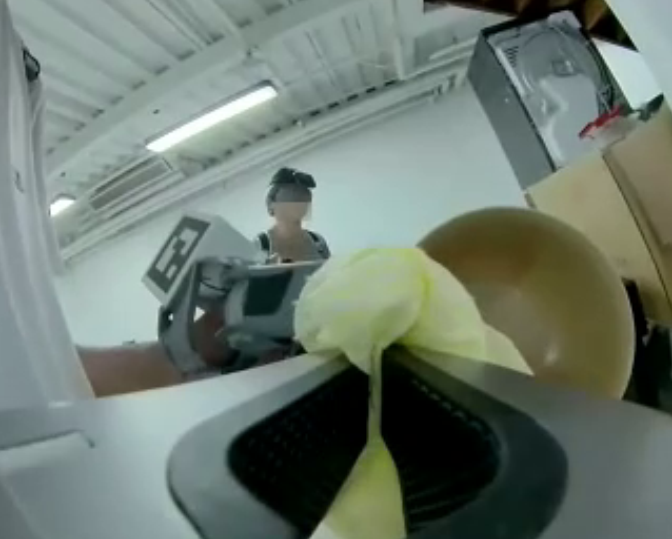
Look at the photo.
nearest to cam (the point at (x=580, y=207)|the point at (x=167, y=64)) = The point at (x=580, y=207).
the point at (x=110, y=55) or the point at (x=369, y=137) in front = The point at (x=110, y=55).
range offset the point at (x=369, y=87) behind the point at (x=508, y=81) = 1.97m.
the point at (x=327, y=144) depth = 3.42m.
